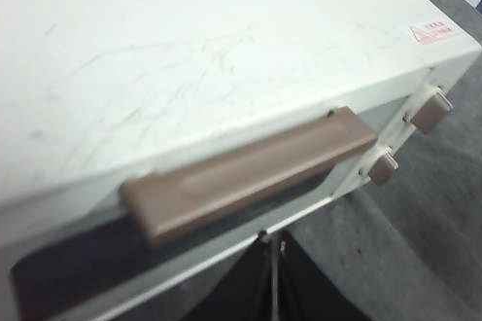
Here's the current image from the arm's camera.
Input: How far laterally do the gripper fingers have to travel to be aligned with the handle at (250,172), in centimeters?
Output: Something like 1.1 cm to the left.
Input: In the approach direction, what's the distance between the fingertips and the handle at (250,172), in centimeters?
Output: 6.3 cm in the pointing direction.
